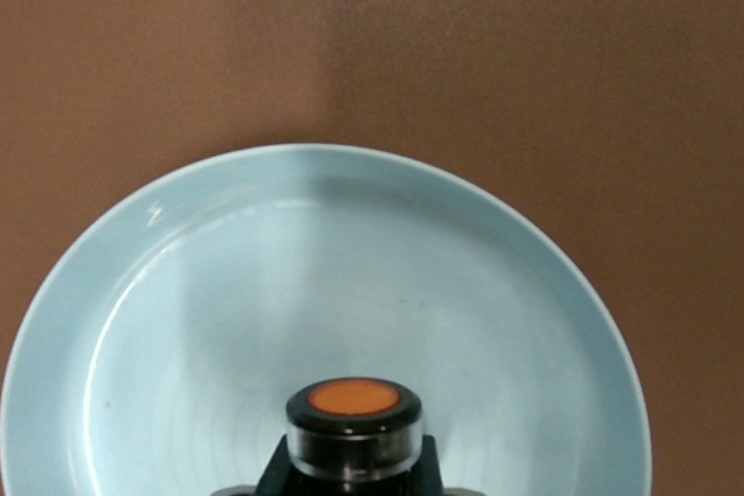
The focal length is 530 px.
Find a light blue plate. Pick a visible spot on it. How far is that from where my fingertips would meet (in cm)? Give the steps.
Where the fingertips would meet: pixel (355, 483), depth ≈ 16.4 cm
Light blue plate: pixel (270, 270), depth ≈ 15.5 cm
Forward = object depth - fingertip depth = 15.5 - 16.4 = -0.9 cm
Right of the fingertips ≈ -2.4 cm
Down from the fingertips ≈ -6.6 cm
Distance = sqrt(forward^2 + right^2 + down^2) = sqrt((-0.9)^2 + (-2.4)^2 + (-6.6)^2) = 7.1 cm
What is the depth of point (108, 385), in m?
0.164
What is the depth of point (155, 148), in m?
0.159
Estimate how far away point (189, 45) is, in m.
0.154
